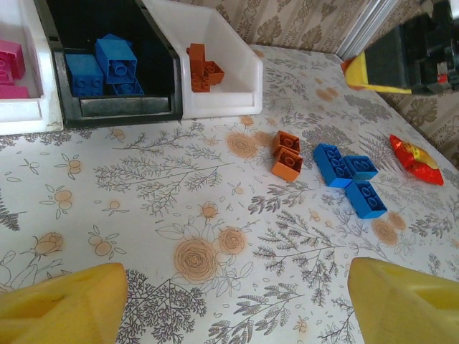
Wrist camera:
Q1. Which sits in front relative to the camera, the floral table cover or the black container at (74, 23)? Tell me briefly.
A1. The floral table cover is closer.

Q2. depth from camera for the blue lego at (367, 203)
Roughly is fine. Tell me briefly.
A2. I'd estimate 35 cm.

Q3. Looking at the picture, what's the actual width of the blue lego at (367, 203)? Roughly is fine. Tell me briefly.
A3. Around 5 cm across.

